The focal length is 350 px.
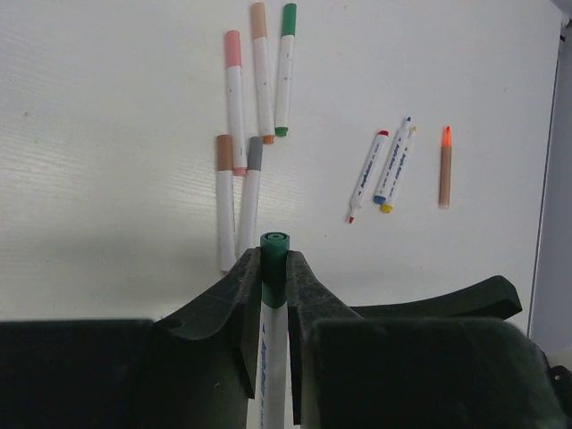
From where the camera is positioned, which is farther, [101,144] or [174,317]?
[101,144]

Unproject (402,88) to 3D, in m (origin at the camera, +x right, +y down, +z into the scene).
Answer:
(0.133, -0.153, 0.406)

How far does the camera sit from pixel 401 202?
41.2 centimetres

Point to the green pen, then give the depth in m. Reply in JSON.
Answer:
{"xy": [271, 357], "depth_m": 0.159}

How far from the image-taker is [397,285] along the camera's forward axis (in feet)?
1.358

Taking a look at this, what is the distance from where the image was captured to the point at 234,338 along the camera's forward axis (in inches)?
2.96

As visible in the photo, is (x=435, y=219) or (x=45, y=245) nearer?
(x=45, y=245)

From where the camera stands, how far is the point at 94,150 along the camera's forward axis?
25.1cm

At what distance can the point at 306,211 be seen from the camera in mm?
345

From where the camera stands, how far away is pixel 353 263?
1.242 feet

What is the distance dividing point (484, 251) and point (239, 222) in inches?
15.15

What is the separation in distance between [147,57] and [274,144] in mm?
125

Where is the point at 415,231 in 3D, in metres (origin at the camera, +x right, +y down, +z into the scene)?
(0.154, 0.014, 0.426)

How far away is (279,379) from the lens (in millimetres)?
161

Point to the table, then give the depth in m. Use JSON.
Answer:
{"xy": [107, 134], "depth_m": 0.255}

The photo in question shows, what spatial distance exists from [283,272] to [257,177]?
178 millimetres

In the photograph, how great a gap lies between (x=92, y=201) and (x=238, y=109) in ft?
0.446

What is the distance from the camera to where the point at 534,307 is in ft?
1.984

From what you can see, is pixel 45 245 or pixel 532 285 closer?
pixel 45 245
